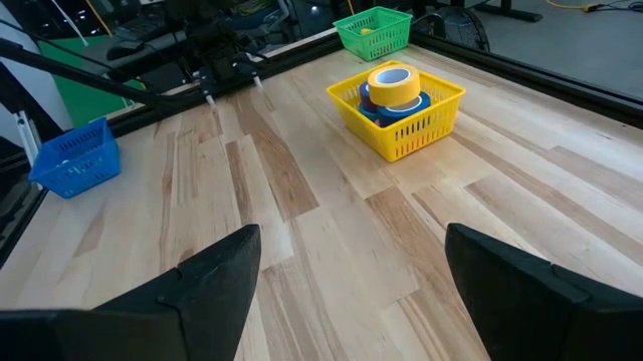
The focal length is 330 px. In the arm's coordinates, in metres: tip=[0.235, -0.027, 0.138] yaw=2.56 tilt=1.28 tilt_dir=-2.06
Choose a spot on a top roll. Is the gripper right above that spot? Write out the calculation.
Top roll: pixel (395, 85)
Going straight down, the gripper lands: below the picture
Gap right in the picture ≈ 0.045 m
Gap up in the picture ≈ 0.275 m
Picture right, in the arm's axes = (cos(yaw), sin(yaw)) = (cos(2.56), sin(2.56)) = (-0.836, 0.549)
Picture up, in the arm's axes = (-sin(yaw), cos(yaw)) = (-0.549, -0.836)
Move = gap right * picture right + gap up * picture up = 0.045 * (-0.836, 0.549) + 0.275 * (-0.549, -0.836) = (-0.189, -0.205) m
Target = tip + move = (0.235, -0.027) + (-0.189, -0.205) = (0.046, -0.232) m
Distance to move = sqrt((-0.189)^2 + (-0.205)^2) = 0.279 m
Lined up (within 0.02 m)? 0.279 >= 0.02, so no
